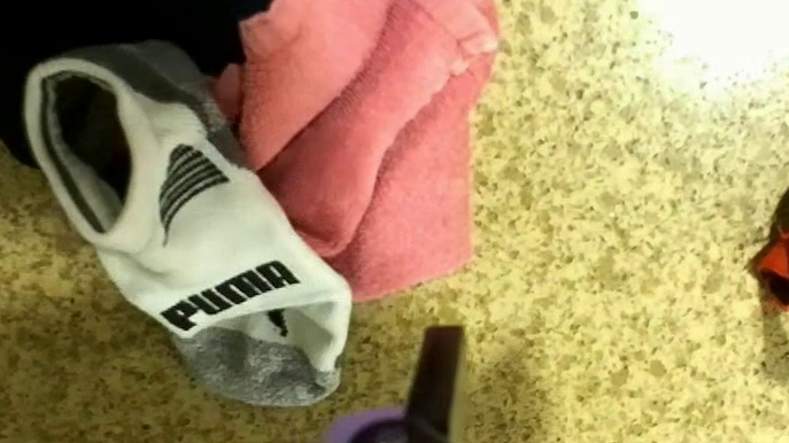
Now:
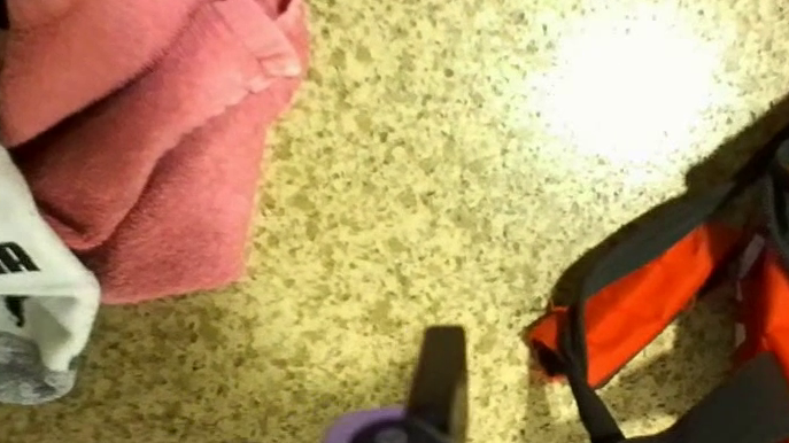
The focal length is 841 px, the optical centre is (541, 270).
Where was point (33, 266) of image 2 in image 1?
[294, 279]
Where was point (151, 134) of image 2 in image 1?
[375, 136]
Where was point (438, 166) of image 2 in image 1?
[638, 113]
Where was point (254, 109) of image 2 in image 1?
[458, 91]
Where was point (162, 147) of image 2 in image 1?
[384, 146]
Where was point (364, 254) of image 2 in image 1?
[580, 214]
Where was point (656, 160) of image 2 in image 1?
out of view
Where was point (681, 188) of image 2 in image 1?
out of view
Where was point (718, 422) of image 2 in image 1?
out of view
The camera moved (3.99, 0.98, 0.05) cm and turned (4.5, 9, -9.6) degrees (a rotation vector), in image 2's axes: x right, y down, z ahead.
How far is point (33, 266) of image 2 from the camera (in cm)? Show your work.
Same point in image 1: (294, 279)
Lens distortion: small
Without the rotation = (294, 279) rotated by (-4.5, -9, 9.6) degrees = (139, 292)
Disparity in x = 139 − 33 = 106 px
Pixels from centre = 139 − 541 = -402 px
Depth = (focal length × move right − pixels from centre × move ahead) ÷ disparity = (841 × 3.99 − (-402) × 0.05) ÷ 106 = (3355.59 − (-20.1)) ÷ 106 = 3375.69 ÷ 106 = 31.8 cm
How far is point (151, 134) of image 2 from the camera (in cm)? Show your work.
Same point in image 1: (375, 136)
Lens distortion: small
Without the rotation = (375, 136) rotated by (-4.5, -9, 9.6) degrees = (256, 161)
Disparity in x = 256 − 151 = 105 px
Pixels from centre = 256 − 541 = -285 px
Depth = (focal length × move right − pixels from centre × move ahead) ÷ disparity = (841 × 3.99 − (-285) × 0.05) ÷ 105 = (3355.59 − (-14.25)) ÷ 105 = 3369.84 ÷ 105 = 32.1 cm
